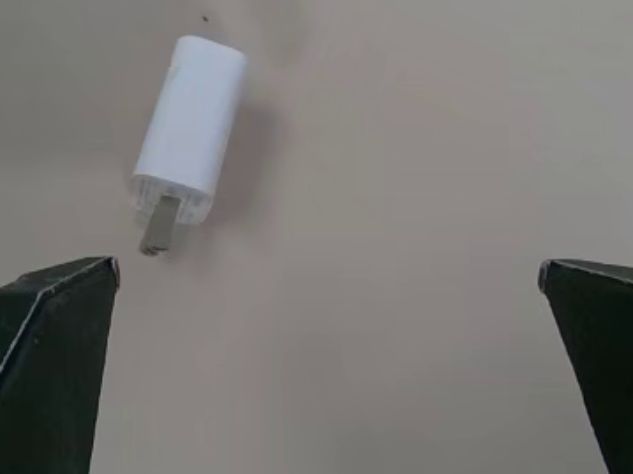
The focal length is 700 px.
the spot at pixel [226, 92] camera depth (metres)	0.199
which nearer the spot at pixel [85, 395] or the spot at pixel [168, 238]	spot at pixel [85, 395]
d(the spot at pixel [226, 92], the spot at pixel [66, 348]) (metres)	0.133
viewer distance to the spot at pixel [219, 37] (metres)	0.224
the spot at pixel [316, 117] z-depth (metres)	0.229
